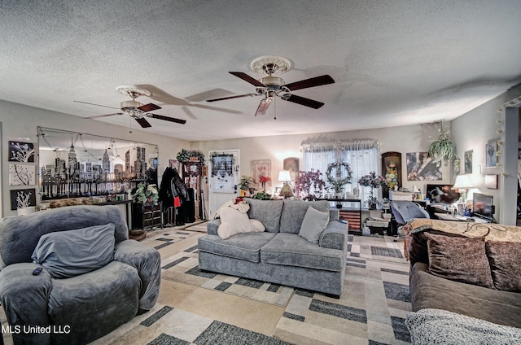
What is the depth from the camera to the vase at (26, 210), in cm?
315.0
